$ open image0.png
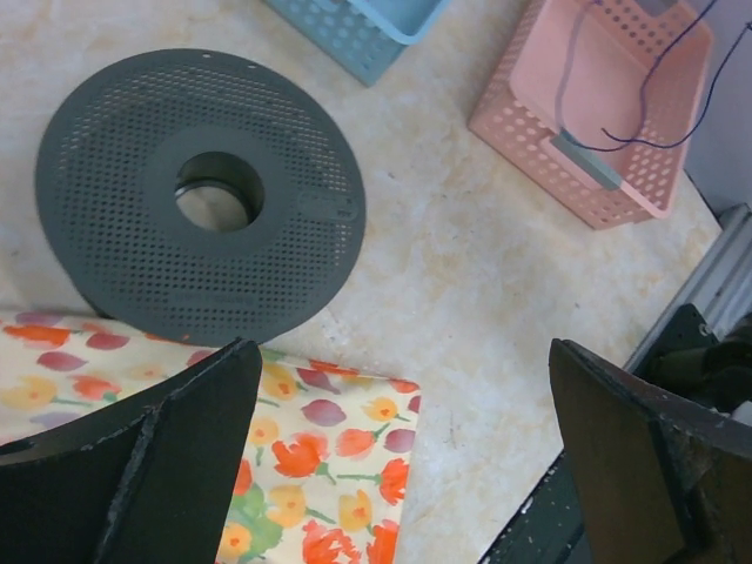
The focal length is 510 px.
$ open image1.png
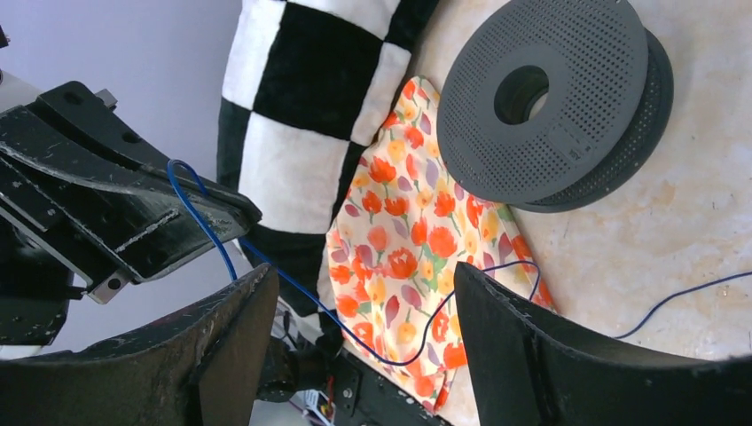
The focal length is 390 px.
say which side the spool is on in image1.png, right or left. Right
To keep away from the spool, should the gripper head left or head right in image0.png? Right
